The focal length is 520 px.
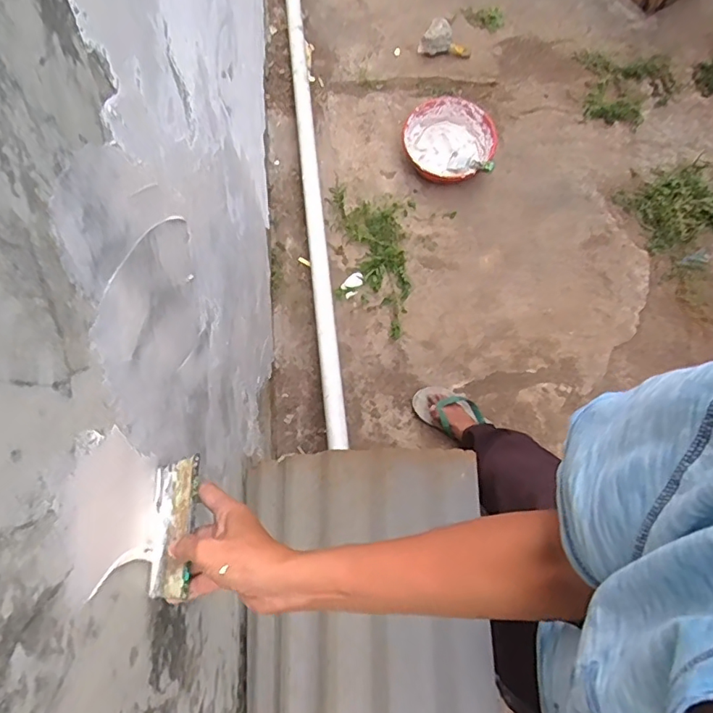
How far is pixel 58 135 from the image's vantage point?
15.37 inches

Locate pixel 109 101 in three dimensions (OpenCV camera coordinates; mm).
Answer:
(-227, -234, 481)

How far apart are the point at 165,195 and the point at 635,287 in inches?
51.97

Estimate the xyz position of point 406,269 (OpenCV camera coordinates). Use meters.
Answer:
(0.139, -0.245, 1.470)

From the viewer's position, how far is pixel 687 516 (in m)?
0.232

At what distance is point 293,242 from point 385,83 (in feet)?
2.090

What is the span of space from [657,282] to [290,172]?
1.103m

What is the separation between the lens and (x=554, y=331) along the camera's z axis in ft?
4.712

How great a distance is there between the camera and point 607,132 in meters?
1.628

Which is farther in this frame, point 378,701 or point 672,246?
point 672,246

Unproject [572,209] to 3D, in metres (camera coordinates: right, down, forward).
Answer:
(0.634, -0.434, 1.543)

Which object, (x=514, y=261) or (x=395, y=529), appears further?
(x=514, y=261)

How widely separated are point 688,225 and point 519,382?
0.700 metres

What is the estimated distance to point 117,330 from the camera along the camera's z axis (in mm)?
462

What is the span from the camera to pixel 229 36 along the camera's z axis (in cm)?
107.4

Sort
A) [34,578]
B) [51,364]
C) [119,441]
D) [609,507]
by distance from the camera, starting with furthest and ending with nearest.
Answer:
[119,441], [51,364], [34,578], [609,507]

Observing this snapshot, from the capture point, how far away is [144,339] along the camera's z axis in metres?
0.523

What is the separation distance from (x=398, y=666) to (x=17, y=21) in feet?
2.374

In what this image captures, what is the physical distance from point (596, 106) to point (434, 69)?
1.718 feet

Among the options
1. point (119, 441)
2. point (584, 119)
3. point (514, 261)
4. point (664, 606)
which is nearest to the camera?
point (664, 606)

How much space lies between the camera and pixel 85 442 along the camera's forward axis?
0.399m

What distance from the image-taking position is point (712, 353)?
4.725 feet
